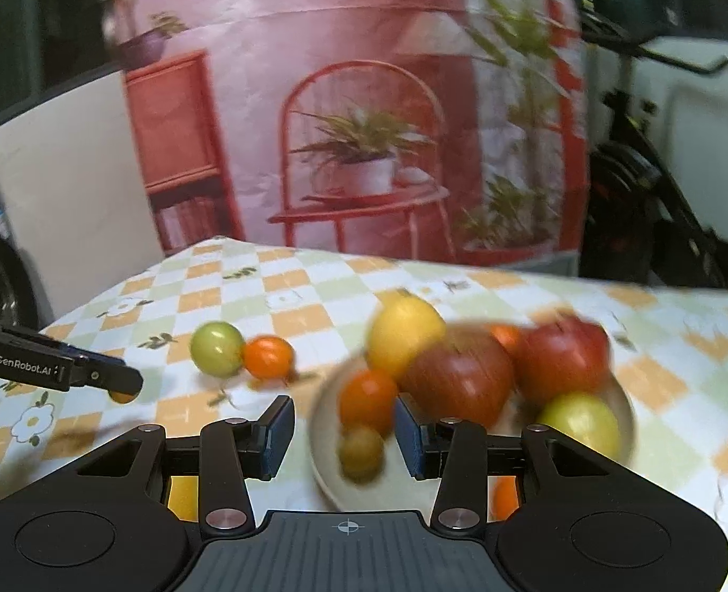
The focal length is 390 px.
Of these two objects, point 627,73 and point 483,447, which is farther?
point 627,73

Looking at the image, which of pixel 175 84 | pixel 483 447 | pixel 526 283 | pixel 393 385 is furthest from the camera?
pixel 175 84

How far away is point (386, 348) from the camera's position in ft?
0.80

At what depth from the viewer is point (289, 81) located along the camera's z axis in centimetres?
78.4

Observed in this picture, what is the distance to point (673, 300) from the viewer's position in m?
0.33

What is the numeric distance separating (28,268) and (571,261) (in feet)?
6.09

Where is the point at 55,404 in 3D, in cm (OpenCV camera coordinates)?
(-29.2, 10.0, 28.0)

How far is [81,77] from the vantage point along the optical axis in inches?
33.87

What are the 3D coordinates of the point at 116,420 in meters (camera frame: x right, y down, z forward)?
(-0.198, 0.098, 0.261)

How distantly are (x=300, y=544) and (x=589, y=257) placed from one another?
1.42 meters

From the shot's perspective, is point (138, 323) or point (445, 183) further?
point (445, 183)

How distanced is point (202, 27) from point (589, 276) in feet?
4.50

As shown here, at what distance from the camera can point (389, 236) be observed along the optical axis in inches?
39.31

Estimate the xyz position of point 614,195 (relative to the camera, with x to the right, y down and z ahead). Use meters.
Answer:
(0.790, -0.320, 1.032)

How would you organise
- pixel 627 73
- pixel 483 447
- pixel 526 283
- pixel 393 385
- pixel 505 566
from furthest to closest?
pixel 627 73
pixel 526 283
pixel 393 385
pixel 483 447
pixel 505 566

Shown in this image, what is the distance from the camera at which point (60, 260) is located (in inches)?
40.97

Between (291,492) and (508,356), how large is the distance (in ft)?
0.46

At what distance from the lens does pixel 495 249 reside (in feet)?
3.59

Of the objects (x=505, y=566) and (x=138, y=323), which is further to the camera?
(x=138, y=323)

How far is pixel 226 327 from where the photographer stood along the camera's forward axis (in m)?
0.30

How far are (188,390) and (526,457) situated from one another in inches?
11.11

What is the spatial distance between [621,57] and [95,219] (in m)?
1.71

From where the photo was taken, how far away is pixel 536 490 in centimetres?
6.3
